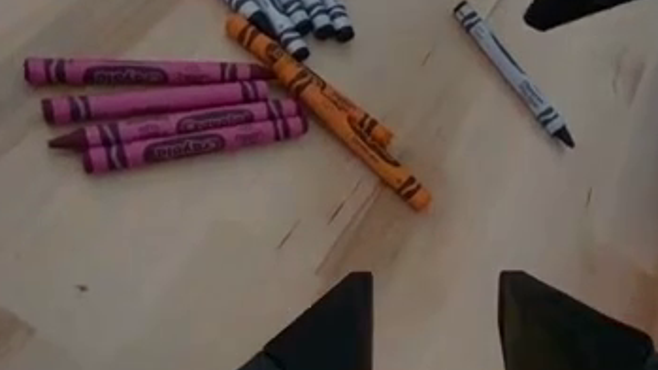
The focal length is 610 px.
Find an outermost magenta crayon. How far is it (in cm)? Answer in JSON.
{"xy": [49, 70], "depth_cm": 21.3}
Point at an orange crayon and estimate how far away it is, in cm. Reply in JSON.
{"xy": [304, 84], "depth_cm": 24.4}
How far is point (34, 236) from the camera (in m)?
0.195
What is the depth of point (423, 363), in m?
0.228
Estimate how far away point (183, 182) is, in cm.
22.1
